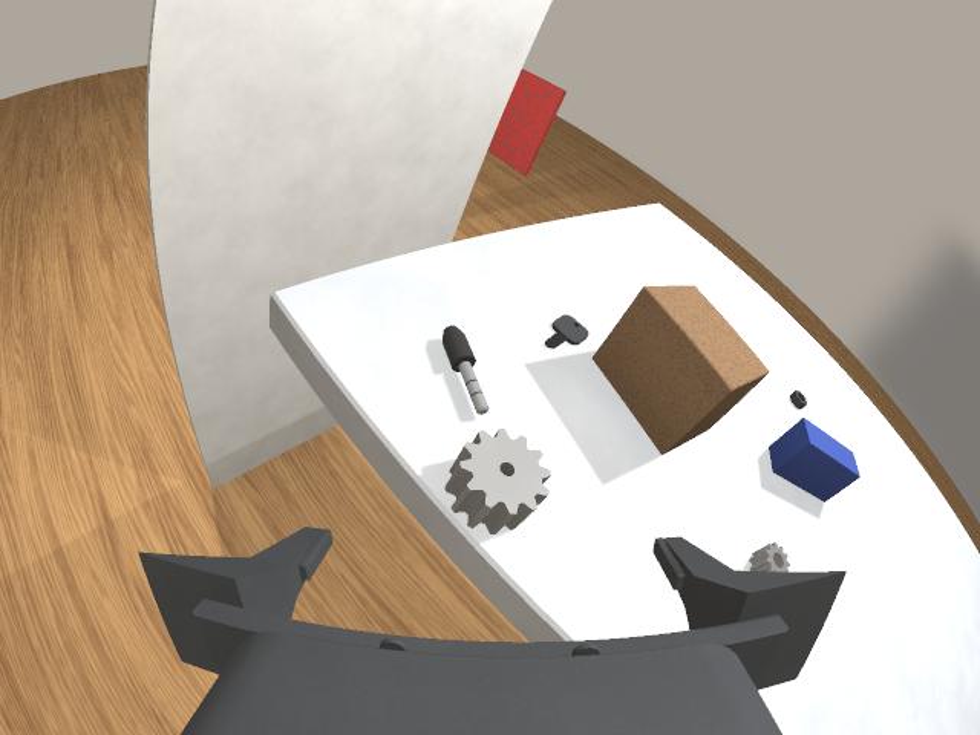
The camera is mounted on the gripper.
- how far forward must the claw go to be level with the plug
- About 11.1 cm along the axis.
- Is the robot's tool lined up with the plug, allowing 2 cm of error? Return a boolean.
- False
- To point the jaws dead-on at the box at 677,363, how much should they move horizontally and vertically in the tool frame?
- Move 9.9 cm to the right and 3.4 cm up.
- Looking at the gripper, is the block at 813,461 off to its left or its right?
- Hmm, right.
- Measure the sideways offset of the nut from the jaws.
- 28.4 cm to the right, more or less.
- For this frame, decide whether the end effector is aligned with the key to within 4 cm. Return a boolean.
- False
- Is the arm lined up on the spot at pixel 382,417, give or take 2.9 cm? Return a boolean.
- False
